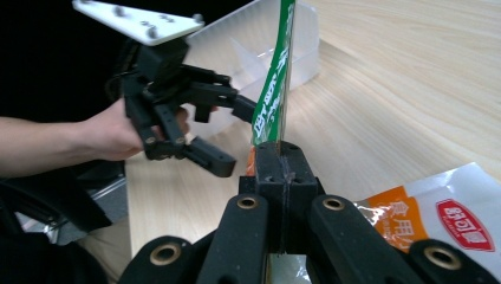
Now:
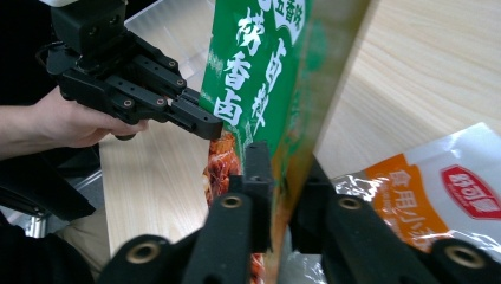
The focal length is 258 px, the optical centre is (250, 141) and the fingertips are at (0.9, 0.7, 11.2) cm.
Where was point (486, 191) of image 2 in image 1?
[476, 224]
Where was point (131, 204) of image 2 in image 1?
[153, 217]
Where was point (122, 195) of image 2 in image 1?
[145, 209]
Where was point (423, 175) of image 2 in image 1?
[420, 207]
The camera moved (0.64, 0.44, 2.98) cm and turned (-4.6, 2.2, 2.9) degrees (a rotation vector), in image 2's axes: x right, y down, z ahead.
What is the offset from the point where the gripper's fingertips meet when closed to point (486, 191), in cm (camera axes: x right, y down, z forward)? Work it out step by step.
Match in image 1: (476, 224)
Lens distortion: small
Corrected for the turn = (476, 224) rotated by (4.6, -2.2, -2.9) degrees = (458, 189)
Shift in x = 458 − 486 = -28 px
Pixels from centre = 458 − 250 = 208 px
Depth = (focal length × move right − pixels from centre × move ahead) ÷ shift = (258 × 0.64 − 208 × 2.98) ÷ (-28) = (165.12 − 619.84) ÷ (-28) = -454.72 ÷ (-28) = 16.2 cm
Right of the camera ≈ 15.0 cm
Down from the camera ≈ 3.1 cm
Offset = (right, down, depth) − fingertips = (15.0, 3.1, 16.2) − (0.9, 0.7, 11.2) = (14.1, 2.4, 5.0) cm
Between the fingers? no
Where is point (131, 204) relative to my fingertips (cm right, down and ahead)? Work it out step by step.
Match in image 1: (153, 217)
Lens distortion: small
Corrected for the turn = (153, 217) rotated by (4.6, -2.2, -2.9) degrees = (147, 201)
Shift in x = 147 − 131 = 16 px
Pixels from centre = 147 − 250 = -103 px
Depth = (focal length × move right − pixels from centre × move ahead) ÷ shift = (258 × 0.64 − (-103) × 2.98) ÷ 16 = (165.12 − (-306.94)) ÷ 16 = 472.06 ÷ 16 = 29.5 cm
Right of the camera = (x − centre x) × depth ÷ focal length = (131 − 250) × 29.5 ÷ 258 = -13.6 cm
Down from the camera = (y − centre y) × depth ÷ focal length = (204 − 141) × 29.5 ÷ 258 = 7.2 cm
Offset = (right, down, depth) − fingertips = (-13.6, 7.2, 29.5) − (0.9, 0.7, 11.2) = (-14.5, 6.5, 18.3) cm
Between the fingers? no
